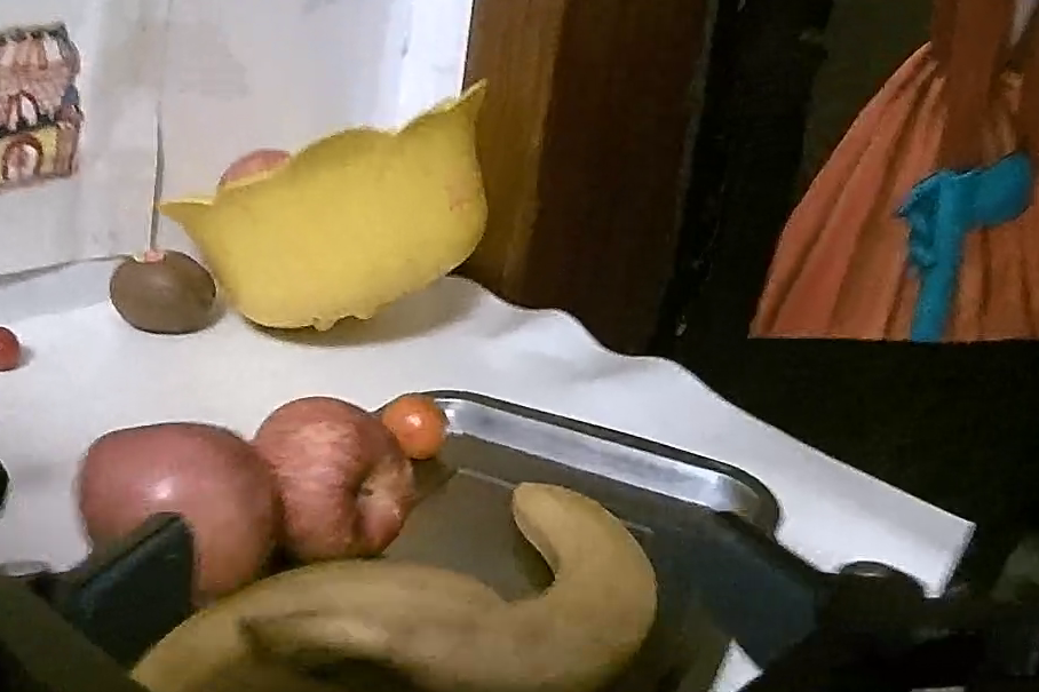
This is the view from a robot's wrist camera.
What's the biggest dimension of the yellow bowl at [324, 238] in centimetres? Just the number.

16.9

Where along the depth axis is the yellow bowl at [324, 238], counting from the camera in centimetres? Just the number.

45.6

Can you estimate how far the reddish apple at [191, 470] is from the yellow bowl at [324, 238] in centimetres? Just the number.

20.9

